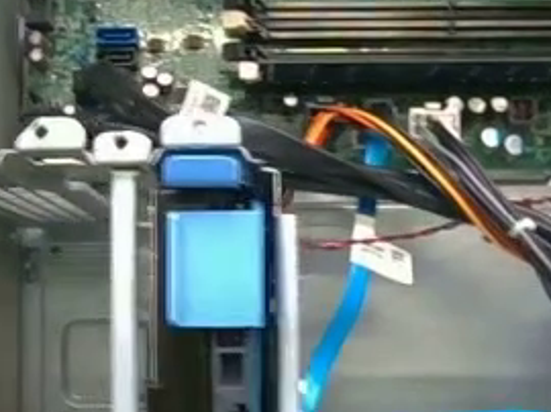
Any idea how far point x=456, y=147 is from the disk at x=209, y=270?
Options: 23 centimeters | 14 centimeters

14 centimeters

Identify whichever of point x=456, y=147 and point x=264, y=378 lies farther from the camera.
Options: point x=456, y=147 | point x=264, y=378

point x=456, y=147

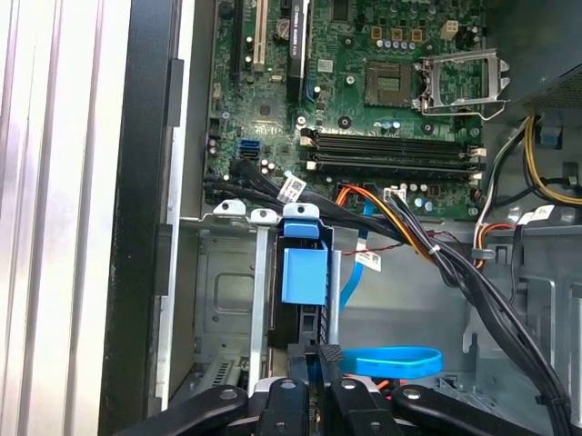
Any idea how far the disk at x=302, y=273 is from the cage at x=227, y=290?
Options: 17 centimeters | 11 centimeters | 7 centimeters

17 centimeters

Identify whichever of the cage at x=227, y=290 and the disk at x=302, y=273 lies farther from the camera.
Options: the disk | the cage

the cage

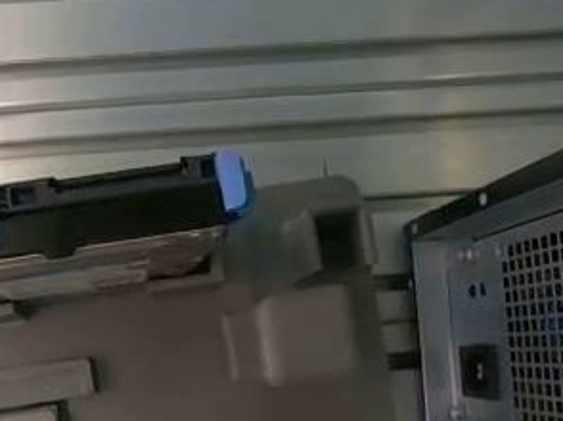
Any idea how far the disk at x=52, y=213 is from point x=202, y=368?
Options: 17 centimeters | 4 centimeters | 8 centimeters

17 centimeters

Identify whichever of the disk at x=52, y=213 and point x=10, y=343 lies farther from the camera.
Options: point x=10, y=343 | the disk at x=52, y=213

point x=10, y=343

